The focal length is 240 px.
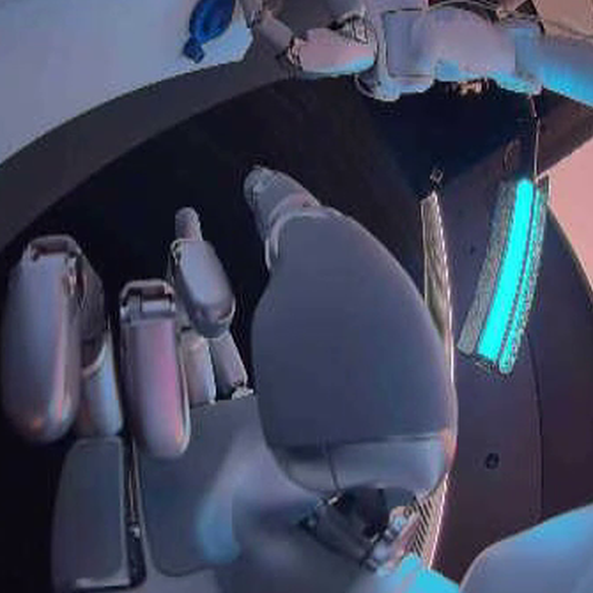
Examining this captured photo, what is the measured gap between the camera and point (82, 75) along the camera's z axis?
100 mm

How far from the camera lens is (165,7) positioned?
0.121 metres

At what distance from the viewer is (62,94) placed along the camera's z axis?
9.5 centimetres

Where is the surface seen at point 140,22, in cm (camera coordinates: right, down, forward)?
(-12.4, -18.4, 11.2)

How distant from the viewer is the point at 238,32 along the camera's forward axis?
0.811 feet

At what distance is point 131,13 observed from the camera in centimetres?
9.8

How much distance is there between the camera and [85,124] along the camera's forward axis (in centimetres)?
15.0

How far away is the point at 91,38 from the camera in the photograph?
83mm

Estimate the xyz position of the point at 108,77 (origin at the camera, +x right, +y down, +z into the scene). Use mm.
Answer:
(-164, -156, 128)

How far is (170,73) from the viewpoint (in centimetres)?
20.2

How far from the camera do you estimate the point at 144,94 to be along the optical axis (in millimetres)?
199
